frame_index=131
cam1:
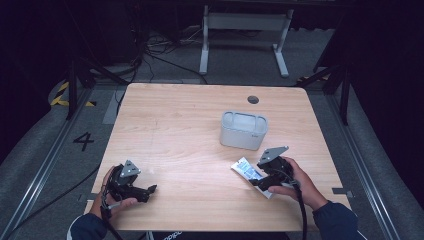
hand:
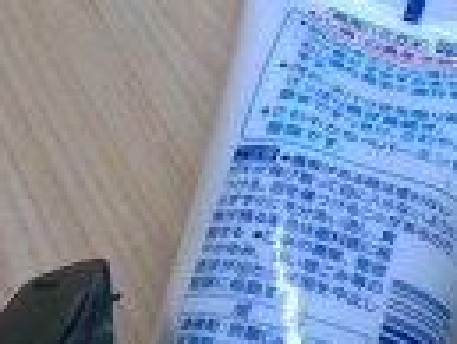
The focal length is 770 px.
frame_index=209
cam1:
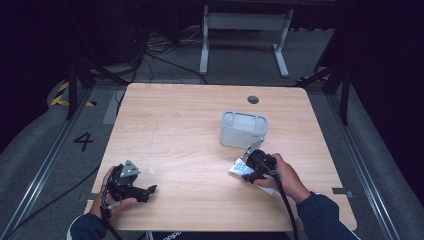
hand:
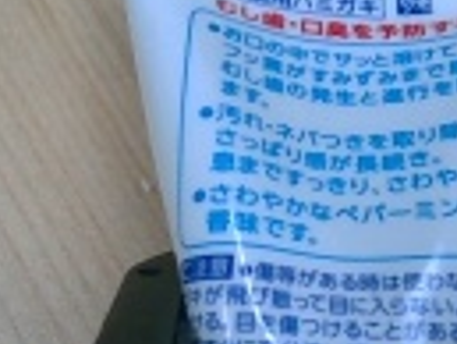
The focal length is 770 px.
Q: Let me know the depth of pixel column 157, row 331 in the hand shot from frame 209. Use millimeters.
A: 73 mm
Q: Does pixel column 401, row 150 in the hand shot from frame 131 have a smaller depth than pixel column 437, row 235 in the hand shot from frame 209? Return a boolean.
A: false
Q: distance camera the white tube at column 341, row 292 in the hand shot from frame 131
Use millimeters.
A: 104 mm
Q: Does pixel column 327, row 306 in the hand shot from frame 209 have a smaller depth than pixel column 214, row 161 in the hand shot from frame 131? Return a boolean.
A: true
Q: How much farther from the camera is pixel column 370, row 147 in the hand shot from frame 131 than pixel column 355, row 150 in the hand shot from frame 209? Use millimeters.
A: 41 mm
